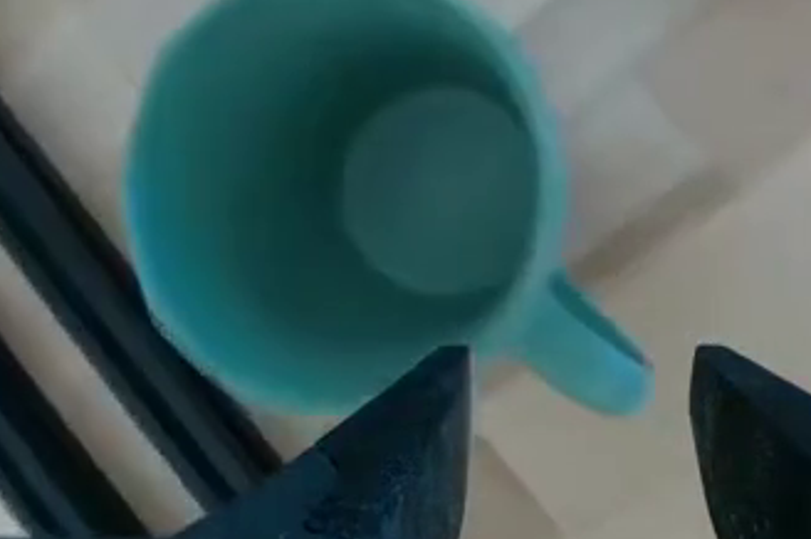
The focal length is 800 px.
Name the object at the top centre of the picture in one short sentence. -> It is a mug seen from above.
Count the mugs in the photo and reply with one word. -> One
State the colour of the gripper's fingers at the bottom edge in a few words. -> Dark, nearly black
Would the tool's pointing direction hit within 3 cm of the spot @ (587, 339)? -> Yes
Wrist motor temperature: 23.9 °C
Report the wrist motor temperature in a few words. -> 23.9 °C
